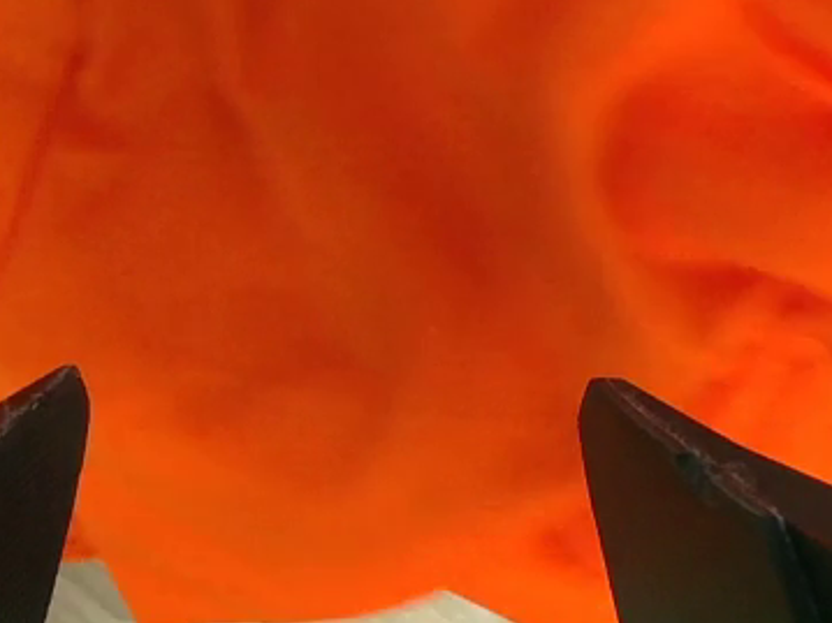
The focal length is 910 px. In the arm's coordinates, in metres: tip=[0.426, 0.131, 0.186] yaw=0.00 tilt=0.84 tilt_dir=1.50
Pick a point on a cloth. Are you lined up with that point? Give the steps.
Cloth: at (355, 89)
Where the gripper would land if it went straight down: (328, 363)
Offset right in the image ≈ 0.006 m
Offset up in the image ≈ 0.056 m
Image right, in the arm's axes = (cos(yaw), sin(yaw)) = (cos(0.00), sin(0.00)) = (1.000, 0.000)
Image up, in the arm's axes = (-sin(yaw), cos(yaw)) = (0.000, 1.000)
Move = offset right × image right + offset up × image up = 0.006 × (1.000, 0.000) + 0.056 × (0.000, 1.000) = (0.006, 0.056) m
Target = tip + move = (0.426, 0.131) + (0.006, 0.056) = (0.432, 0.187) m
Length of the move = √(0.006² + 0.056²) = 0.056 m
Lined up (within 0.02 m)? 0.056 ≥ 0.02, so no
